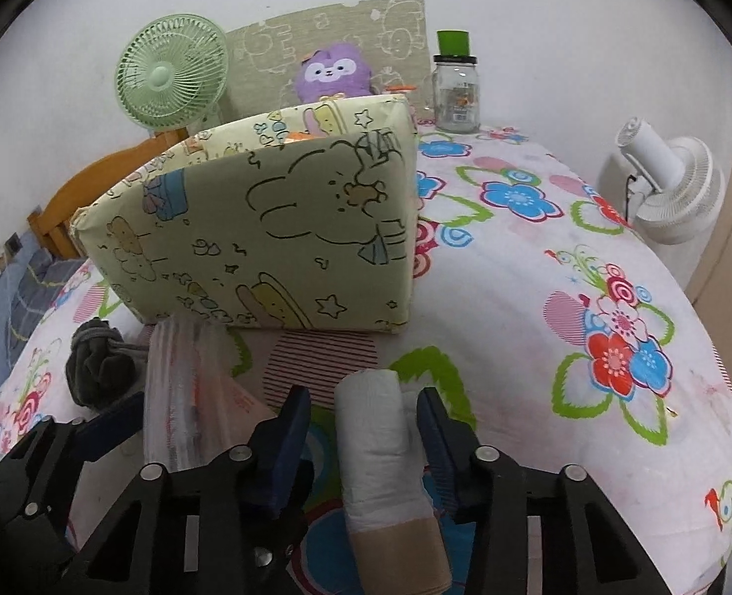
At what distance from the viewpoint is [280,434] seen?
0.09 metres

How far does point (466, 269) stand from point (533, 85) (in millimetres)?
606

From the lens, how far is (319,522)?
94mm

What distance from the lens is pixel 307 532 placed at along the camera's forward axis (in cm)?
9.1

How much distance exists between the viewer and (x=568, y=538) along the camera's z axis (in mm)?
40

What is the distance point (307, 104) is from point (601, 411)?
0.28 m

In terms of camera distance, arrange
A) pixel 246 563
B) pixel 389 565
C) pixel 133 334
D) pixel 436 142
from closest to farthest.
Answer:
pixel 246 563
pixel 389 565
pixel 133 334
pixel 436 142

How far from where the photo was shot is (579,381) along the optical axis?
0.398 feet

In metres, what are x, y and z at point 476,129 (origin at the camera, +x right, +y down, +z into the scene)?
(0.191, -0.295, 0.449)

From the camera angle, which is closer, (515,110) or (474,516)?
(474,516)

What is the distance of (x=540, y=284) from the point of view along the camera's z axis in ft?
0.57

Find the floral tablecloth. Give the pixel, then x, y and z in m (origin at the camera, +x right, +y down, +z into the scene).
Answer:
(539,296), at (0.106, -0.002, 0.166)

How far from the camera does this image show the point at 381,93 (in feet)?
1.59

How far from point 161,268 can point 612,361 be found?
249 millimetres

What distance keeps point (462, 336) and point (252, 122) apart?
23.6 centimetres

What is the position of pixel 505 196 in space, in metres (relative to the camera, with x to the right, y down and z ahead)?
(0.134, -0.099, 0.263)

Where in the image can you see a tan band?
(400,565)

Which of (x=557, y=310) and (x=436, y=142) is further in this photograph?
(x=436, y=142)

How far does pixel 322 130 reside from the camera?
219 mm
